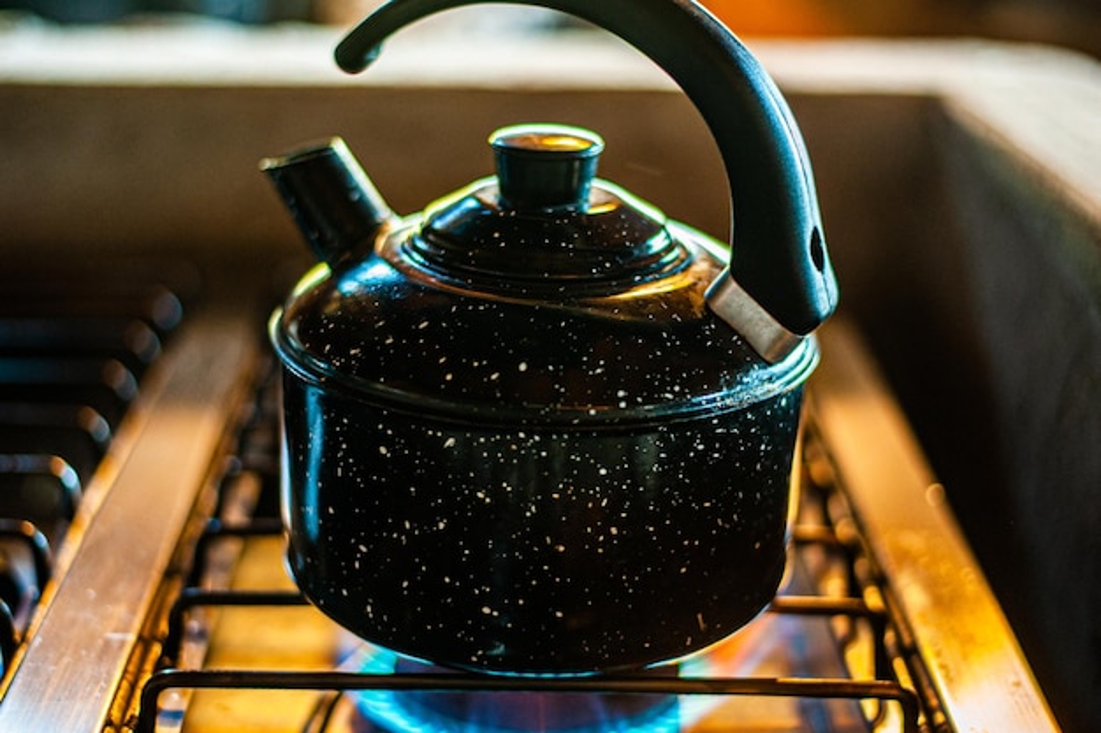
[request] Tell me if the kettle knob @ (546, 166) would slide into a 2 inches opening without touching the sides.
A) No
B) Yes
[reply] B)
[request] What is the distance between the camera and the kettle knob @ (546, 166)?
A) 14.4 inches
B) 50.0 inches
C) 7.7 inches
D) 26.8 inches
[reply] D)
